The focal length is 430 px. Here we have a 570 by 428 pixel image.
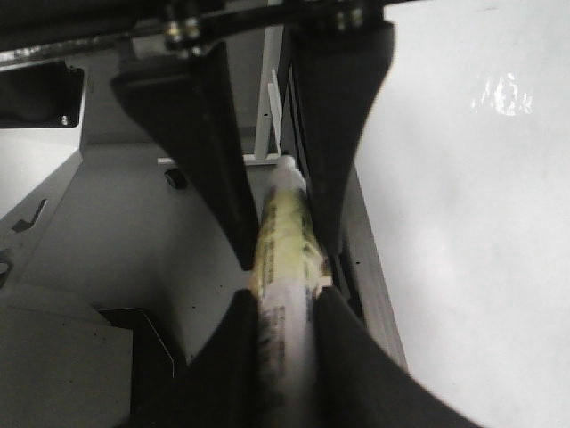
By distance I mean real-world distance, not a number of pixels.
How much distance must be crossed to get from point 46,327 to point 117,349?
0.20 m

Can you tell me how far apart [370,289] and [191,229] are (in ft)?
3.25

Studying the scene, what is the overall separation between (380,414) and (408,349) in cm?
22.3

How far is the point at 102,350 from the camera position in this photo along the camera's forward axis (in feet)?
2.44

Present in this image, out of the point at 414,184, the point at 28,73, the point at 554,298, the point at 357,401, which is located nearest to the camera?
the point at 357,401

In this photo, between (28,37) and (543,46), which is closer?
(28,37)

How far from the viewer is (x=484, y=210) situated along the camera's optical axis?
0.26 meters

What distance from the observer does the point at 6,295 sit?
525mm

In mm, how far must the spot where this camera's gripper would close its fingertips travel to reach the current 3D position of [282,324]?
18

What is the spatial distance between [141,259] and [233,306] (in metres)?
1.15

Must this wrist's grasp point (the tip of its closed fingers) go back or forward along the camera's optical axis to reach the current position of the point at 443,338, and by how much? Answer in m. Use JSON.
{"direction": "forward", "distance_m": 0.138}

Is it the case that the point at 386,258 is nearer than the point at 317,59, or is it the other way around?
the point at 317,59

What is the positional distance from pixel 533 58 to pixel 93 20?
24.9 centimetres

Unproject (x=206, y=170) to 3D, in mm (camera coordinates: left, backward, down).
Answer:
(22, -115, -9)

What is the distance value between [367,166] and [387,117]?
39 mm

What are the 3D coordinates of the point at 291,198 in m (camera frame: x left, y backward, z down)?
(-0.001, -0.144, -0.002)

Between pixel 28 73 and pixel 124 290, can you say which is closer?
pixel 28 73

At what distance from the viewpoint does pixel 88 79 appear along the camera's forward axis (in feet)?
1.49

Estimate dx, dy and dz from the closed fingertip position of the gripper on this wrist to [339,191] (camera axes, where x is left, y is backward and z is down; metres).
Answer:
(-0.014, -0.007, -0.036)

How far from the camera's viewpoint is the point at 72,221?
1228mm

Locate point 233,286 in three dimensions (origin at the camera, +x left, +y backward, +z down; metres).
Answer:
(0.146, -1.160, 0.218)

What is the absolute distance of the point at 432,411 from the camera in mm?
64

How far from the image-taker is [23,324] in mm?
583

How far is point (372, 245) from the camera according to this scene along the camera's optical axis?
305 millimetres

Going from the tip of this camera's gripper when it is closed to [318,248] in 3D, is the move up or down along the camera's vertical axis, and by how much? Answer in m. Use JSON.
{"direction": "up", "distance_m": 0.019}

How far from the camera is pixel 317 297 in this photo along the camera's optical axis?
108mm

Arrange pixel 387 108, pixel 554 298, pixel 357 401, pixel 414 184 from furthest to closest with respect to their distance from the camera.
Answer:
pixel 387 108 → pixel 414 184 → pixel 554 298 → pixel 357 401
